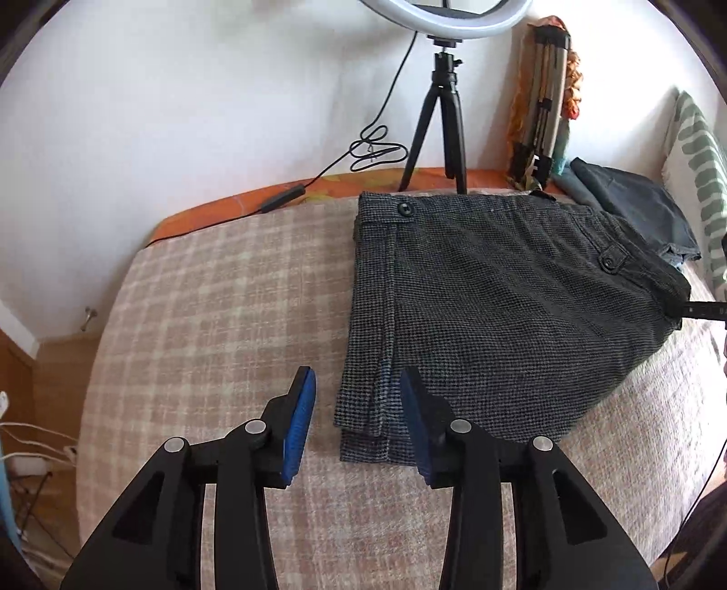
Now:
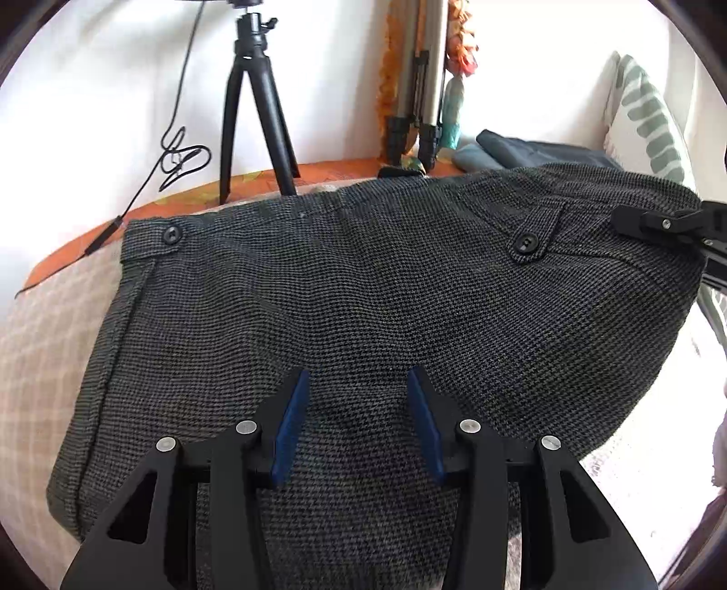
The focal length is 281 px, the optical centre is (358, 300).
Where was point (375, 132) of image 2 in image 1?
[504, 153]
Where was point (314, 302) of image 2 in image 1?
[515, 265]
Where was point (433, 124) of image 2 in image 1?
[549, 156]
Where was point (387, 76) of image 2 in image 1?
[516, 112]
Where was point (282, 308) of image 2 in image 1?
[500, 267]
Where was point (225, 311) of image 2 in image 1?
[468, 264]
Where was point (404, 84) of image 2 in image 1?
[530, 121]
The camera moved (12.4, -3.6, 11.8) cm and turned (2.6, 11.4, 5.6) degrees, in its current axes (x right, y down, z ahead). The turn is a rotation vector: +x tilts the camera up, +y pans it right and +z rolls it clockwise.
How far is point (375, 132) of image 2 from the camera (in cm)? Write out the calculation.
Match in image 1: (504, 153)
Lens distortion: too large to triangulate
Depth ≈ 33.8 cm
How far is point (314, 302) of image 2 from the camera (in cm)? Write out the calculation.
Match in image 1: (515, 265)
Lens distortion: too large to triangulate
Depth ≈ 15.2 cm
